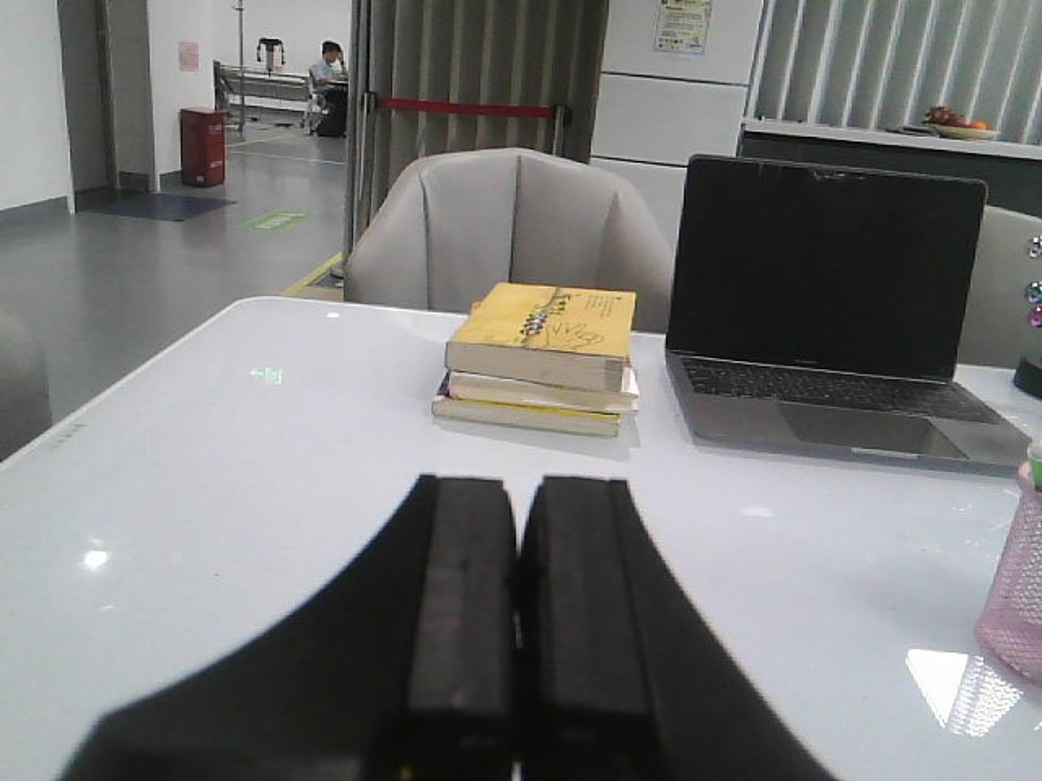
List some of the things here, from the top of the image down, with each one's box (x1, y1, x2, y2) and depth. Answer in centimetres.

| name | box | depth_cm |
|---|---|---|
| beige chair | [345, 148, 674, 332] | 117.9 |
| black laptop | [666, 156, 1027, 473] | 83.4 |
| beige chair | [959, 207, 1042, 368] | 107.4 |
| yellow book | [446, 283, 635, 392] | 67.5 |
| beige chair | [0, 312, 52, 460] | 74.5 |

